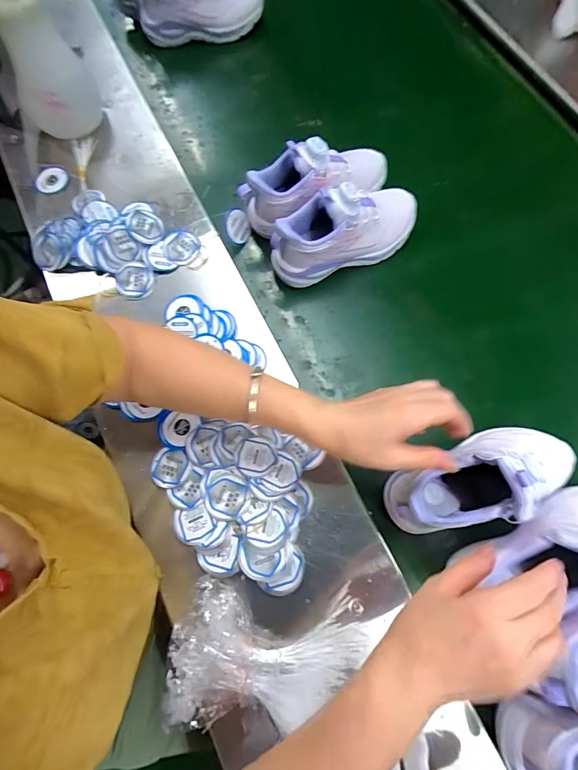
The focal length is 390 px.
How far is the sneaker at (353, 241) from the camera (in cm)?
50.9
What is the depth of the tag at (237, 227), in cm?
55.0
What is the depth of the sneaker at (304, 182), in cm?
52.2
